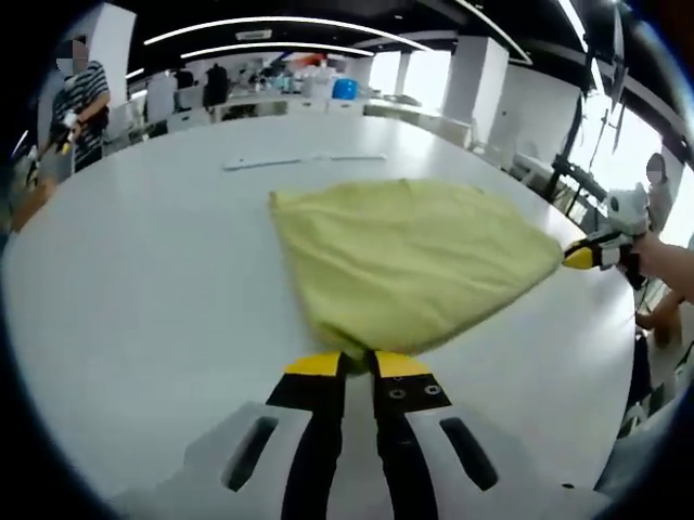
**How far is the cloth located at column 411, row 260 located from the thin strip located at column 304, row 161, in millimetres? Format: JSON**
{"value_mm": 267}

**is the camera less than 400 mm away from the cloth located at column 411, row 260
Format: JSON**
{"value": true}

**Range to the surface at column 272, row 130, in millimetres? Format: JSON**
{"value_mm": 530}

